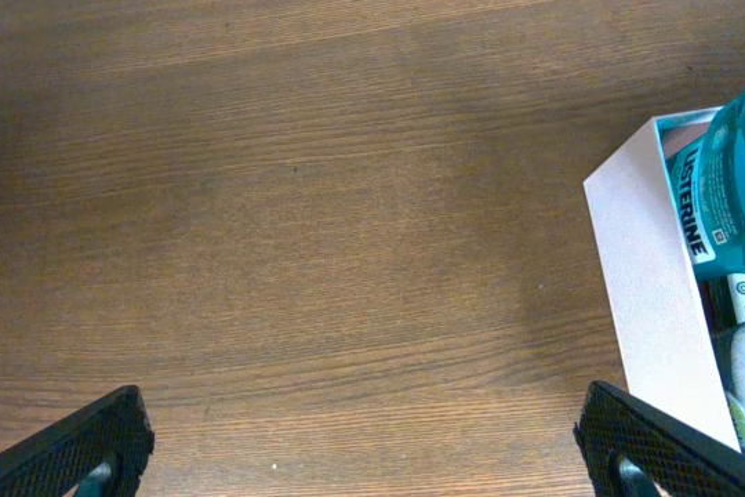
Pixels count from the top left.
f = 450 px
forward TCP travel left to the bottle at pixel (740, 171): 10.5 centimetres
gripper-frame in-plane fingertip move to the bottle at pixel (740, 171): right 15.2 centimetres; up 2.1 centimetres
